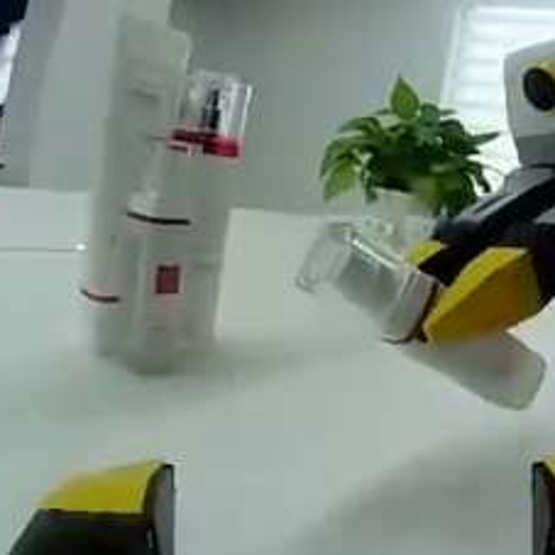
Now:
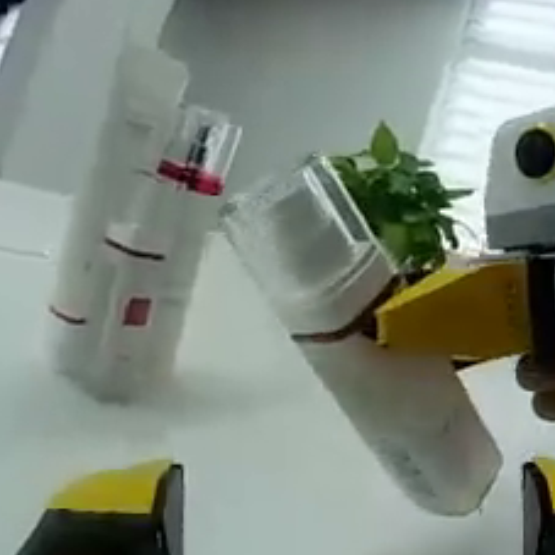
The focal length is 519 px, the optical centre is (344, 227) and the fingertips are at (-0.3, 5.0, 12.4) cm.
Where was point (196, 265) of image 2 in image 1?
[224, 227]
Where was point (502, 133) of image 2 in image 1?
[508, 69]
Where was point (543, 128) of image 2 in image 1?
[543, 66]
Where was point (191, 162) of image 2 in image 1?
[205, 127]
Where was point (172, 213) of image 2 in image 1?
[191, 178]
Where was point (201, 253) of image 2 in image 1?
[228, 214]
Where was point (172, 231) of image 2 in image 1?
[194, 195]
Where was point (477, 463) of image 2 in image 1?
[521, 370]
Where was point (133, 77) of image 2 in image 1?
[136, 51]
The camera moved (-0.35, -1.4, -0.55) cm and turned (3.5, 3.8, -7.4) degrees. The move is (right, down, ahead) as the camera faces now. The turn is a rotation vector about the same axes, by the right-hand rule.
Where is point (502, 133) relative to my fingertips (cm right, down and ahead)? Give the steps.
Match in image 1: (508, 69)
Lens distortion: too large to triangulate
Depth by eye ~ 23.6 cm
Right of the camera ~ 7.5 cm
Down from the camera ~ -4.5 cm
Offset = (right, down, depth) - fingertips = (7.5, -4.5, 23.6) - (-0.3, 5.0, 12.4) = (7.8, -9.5, 11.2) cm
Between the fingers? no
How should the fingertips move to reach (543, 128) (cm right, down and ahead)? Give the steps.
Match in image 1: (543, 66)
Lens distortion: too large to triangulate
Depth by eye ~ 21.5 cm
Right of the camera ~ 8.8 cm
Down from the camera ~ -4.4 cm
Offset = (right, down, depth) - fingertips = (8.8, -4.4, 21.5) - (-0.3, 5.0, 12.4) = (9.1, -9.4, 9.1) cm
Between the fingers? no
